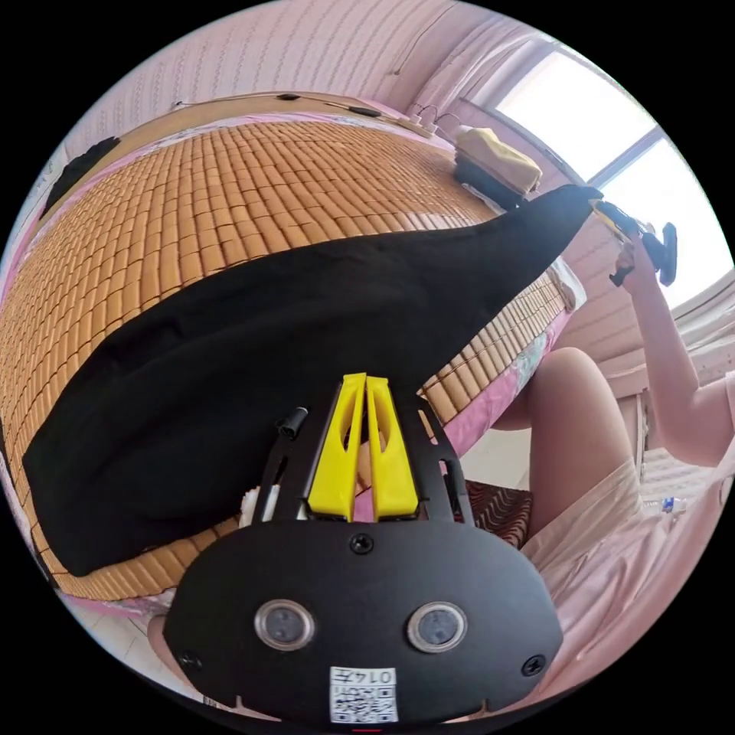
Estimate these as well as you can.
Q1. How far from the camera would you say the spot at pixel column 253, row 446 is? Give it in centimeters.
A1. about 15.0 centimeters

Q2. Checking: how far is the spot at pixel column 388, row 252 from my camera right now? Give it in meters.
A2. about 0.258 meters

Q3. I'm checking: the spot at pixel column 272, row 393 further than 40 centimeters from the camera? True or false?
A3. false

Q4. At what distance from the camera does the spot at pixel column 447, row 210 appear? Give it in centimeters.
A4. about 37.1 centimeters

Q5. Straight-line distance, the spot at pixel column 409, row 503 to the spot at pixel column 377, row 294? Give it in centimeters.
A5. about 21.4 centimeters

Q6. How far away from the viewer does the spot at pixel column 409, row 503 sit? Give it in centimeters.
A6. about 6.1 centimeters

